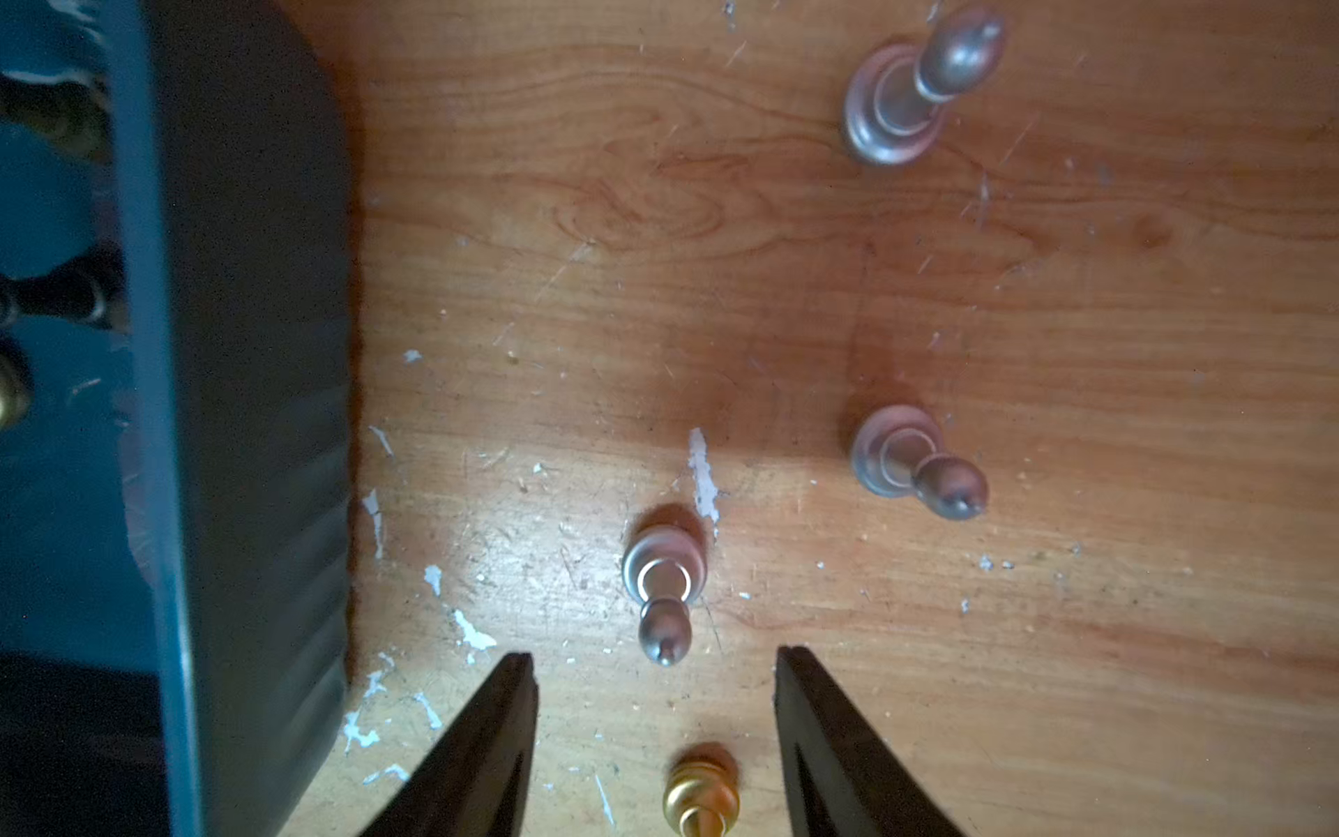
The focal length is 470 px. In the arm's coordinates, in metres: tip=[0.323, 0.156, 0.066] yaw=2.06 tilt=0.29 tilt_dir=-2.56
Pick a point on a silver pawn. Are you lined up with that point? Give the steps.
Silver pawn: at (662, 580)
Where the gripper would land: (660, 620)
Offset right in the picture ≈ 0.000 m
Offset up in the picture ≈ -0.001 m
Picture right, in the arm's axes = (cos(yaw), sin(yaw)) = (cos(2.06), sin(2.06)) = (-0.470, 0.883)
Picture up, in the arm's axes = (-sin(yaw), cos(yaw)) = (-0.883, -0.470)
Move = offset right × picture right + offset up × picture up = 0.000 × (-0.470, 0.883) + (-0.001) × (-0.883, -0.470) = (0.001, 0.000) m
Goal = tip + move = (0.323, 0.156) + (0.001, 0.000) = (0.324, 0.156) m
Distance to move = √(0.001² + 0.000²) = 0.001 m
Lined up (within 0.02 m)? 0.001 < 0.02, so yes
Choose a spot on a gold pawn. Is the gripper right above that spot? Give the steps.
Gold pawn: at (699, 798)
Where the gripper would land: (660, 620)
Offset right in the picture ≈ 0.014 m
Offset up in the picture ≈ -0.080 m
Picture right, in the arm's axes = (cos(yaw), sin(yaw)) = (cos(2.06), sin(2.06)) = (-0.470, 0.883)
Picture up, in the arm's axes = (-sin(yaw), cos(yaw)) = (-0.883, -0.470)
Move = offset right × picture right + offset up × picture up = 0.014 × (-0.470, 0.883) + (-0.080) × (-0.883, -0.470) = (0.064, 0.050) m
Goal = tip + move = (0.323, 0.156) + (0.064, 0.050) = (0.387, 0.206) m
Distance to move = √(0.064² + 0.050²) = 0.081 m
Lined up (within 0.02 m)? 0.081 ≥ 0.02, so no
